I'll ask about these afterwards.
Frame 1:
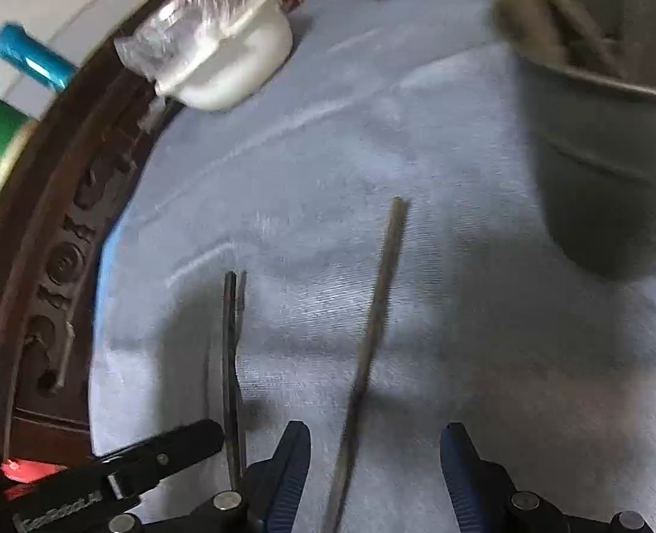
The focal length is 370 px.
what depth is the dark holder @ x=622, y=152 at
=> 6.6 cm or so.
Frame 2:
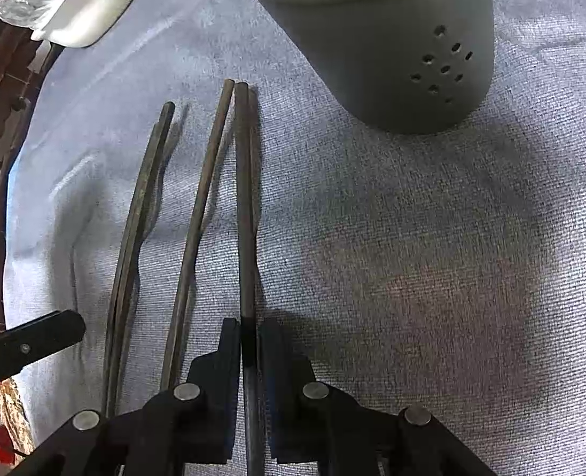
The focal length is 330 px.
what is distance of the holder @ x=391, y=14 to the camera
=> About 6.0 cm from the camera.
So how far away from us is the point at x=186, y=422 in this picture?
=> 7.0 cm.
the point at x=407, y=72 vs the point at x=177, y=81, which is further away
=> The point at x=177, y=81, by depth.
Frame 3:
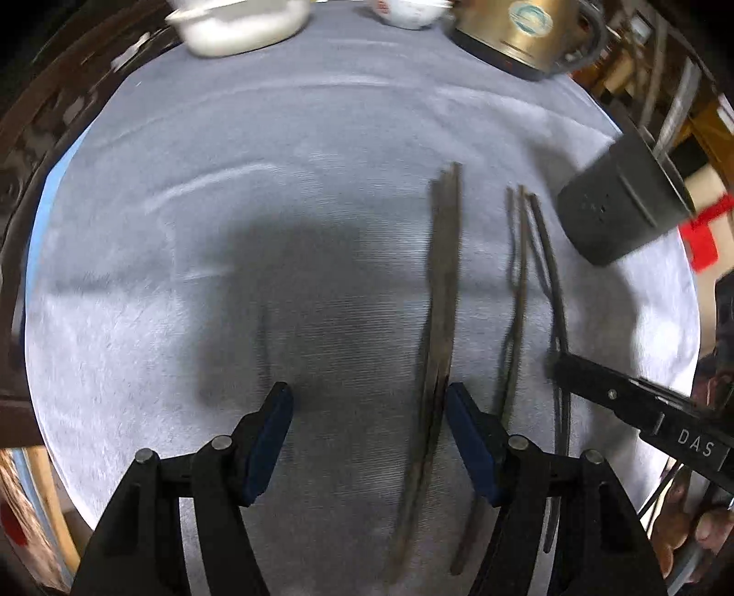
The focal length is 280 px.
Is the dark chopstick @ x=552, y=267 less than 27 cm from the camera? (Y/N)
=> Y
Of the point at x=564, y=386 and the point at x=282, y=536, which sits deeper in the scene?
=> The point at x=564, y=386.
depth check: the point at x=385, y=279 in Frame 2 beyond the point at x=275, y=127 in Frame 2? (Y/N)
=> N
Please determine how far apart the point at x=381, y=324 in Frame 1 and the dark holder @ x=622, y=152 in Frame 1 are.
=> 12.7 cm or so.
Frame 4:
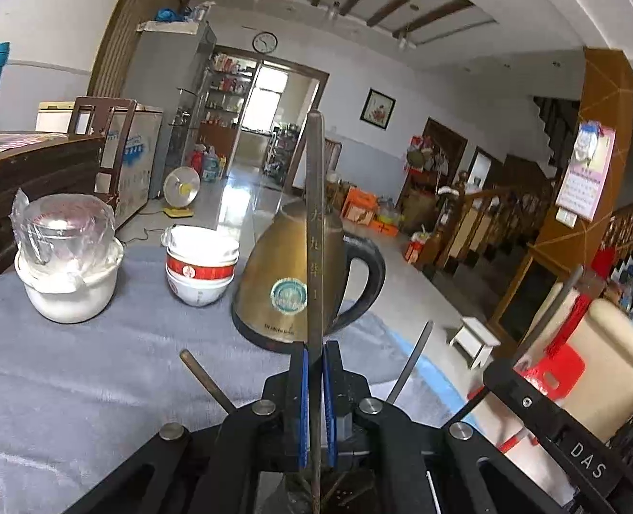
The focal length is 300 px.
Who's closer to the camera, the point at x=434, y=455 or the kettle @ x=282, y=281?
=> The point at x=434, y=455 sits closer.
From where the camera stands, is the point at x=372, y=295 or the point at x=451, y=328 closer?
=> Pretty sure it's the point at x=372, y=295.
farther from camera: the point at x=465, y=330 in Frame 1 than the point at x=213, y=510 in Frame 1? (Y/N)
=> Y
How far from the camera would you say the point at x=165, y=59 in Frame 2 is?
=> Roughly 20.8 cm.
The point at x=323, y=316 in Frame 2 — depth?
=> I'd estimate 11.6 cm.
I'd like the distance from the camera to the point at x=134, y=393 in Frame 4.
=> 26.4 cm, roughly.
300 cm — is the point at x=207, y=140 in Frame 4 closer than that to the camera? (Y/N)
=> N
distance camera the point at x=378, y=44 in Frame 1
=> The point at x=378, y=44 in Frame 1 sits about 29.8 cm away.
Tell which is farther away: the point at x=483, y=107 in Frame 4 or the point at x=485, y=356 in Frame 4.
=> The point at x=483, y=107 in Frame 4 is further away.
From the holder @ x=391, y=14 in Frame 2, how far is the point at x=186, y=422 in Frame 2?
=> About 10.9 cm apart.
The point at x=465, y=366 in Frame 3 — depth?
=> It's 13.0 cm away.
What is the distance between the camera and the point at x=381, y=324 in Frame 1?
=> Its depth is about 16.9 cm.
